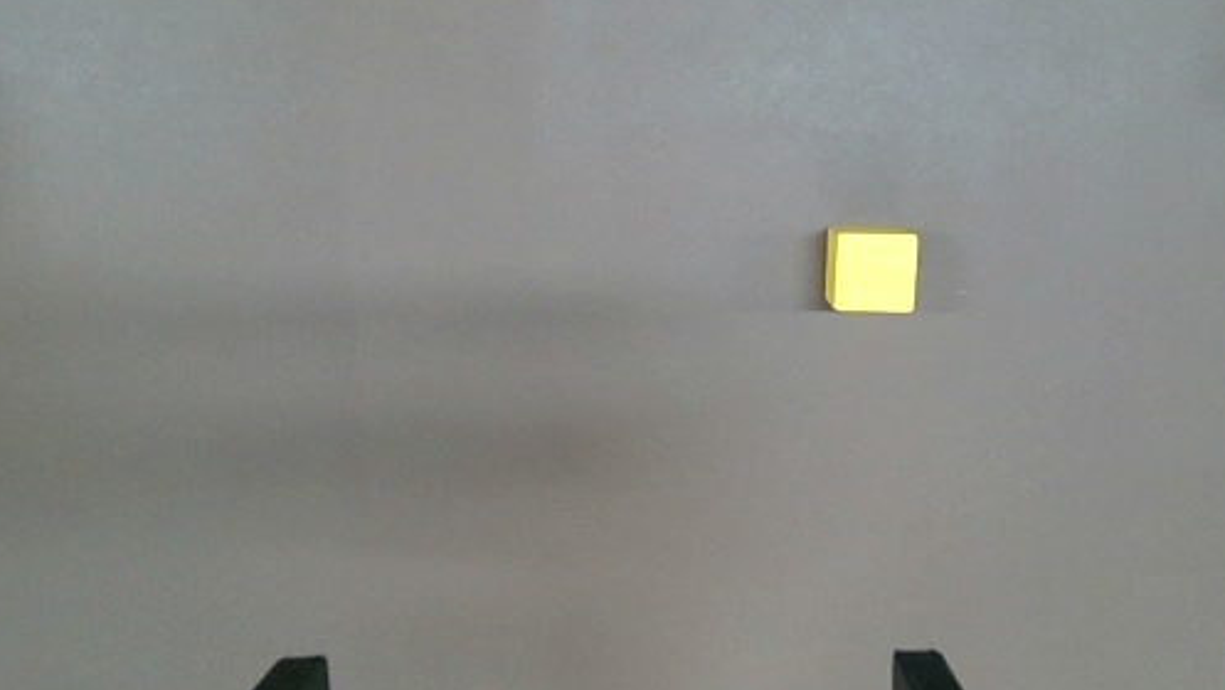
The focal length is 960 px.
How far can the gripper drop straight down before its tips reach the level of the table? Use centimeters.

48.7

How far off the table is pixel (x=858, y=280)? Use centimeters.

4.4

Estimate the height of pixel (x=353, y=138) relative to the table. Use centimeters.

0.0

